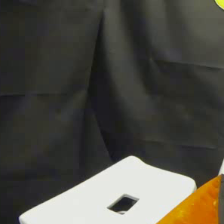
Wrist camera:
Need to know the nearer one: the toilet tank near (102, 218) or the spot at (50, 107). The toilet tank near (102, 218) is closer.
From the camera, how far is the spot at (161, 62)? Approximately 101.4cm.
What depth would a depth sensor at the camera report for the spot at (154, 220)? Depth: 37.5cm.
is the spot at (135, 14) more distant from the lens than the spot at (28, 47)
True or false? true
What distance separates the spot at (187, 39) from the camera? It's about 95.4cm away.
